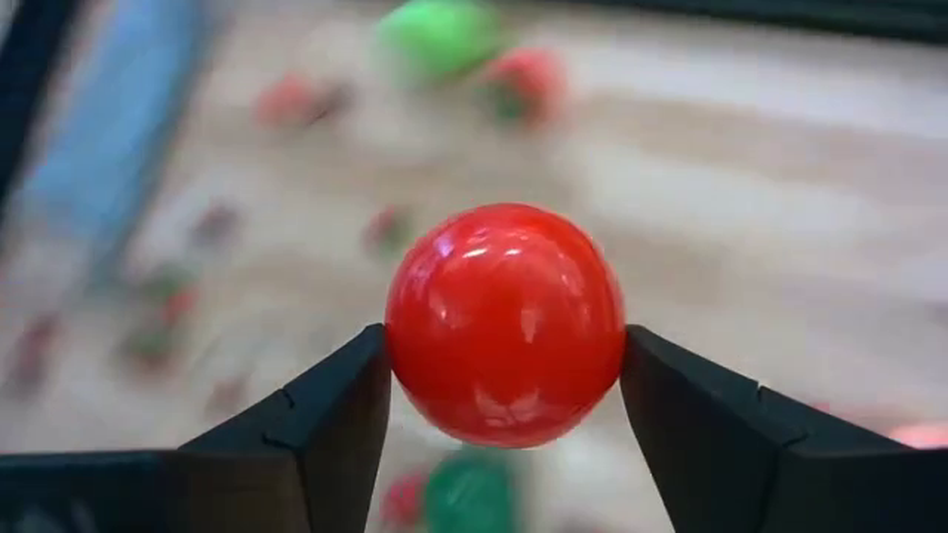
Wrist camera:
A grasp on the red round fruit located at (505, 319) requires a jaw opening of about 4.8 cm.
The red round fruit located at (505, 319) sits 9.2 cm from the camera.
